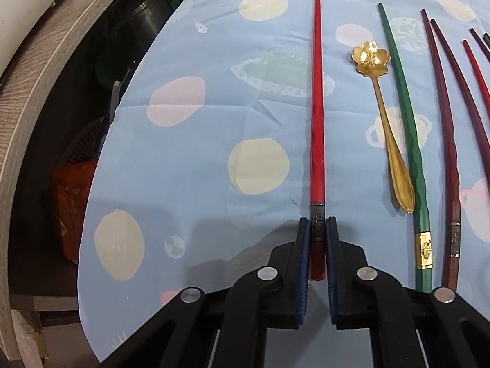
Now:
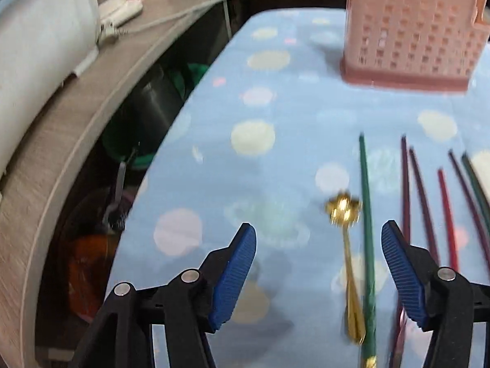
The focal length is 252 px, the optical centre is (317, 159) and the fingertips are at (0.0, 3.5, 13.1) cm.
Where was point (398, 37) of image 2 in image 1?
out of view
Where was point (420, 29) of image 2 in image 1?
out of view
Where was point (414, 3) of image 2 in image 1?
out of view
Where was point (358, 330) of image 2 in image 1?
[404, 195]
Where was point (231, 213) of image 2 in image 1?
[240, 69]
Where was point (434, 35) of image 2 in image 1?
out of view
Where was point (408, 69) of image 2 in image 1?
out of view
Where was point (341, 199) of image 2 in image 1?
[367, 47]
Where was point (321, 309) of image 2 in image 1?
[357, 167]
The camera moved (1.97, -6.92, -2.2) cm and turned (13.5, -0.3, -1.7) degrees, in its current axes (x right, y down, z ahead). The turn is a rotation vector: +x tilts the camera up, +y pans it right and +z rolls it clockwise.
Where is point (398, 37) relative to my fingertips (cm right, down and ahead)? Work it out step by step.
Match in image 1: out of view, so can't triangulate
Depth ~ 24.5 cm
Right of the camera ~ 9.0 cm
Down from the camera ~ -13.5 cm
Offset = (right, down, depth) - fingertips = (9.0, -13.5, 24.5) - (0.0, 3.5, 13.1) = (9.0, -17.0, 11.4) cm
Would the fingertips close on that exact spot? no
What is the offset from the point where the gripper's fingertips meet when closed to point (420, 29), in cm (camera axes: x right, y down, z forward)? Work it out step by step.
Match in image 1: out of view, so can't triangulate
Depth ~ 23.3 cm
Right of the camera ~ 11.3 cm
Down from the camera ~ -14.2 cm
Offset = (right, down, depth) - fingertips = (11.3, -14.2, 23.3) - (0.0, 3.5, 13.1) = (11.3, -17.7, 10.2) cm
Would the fingertips close on that exact spot? no
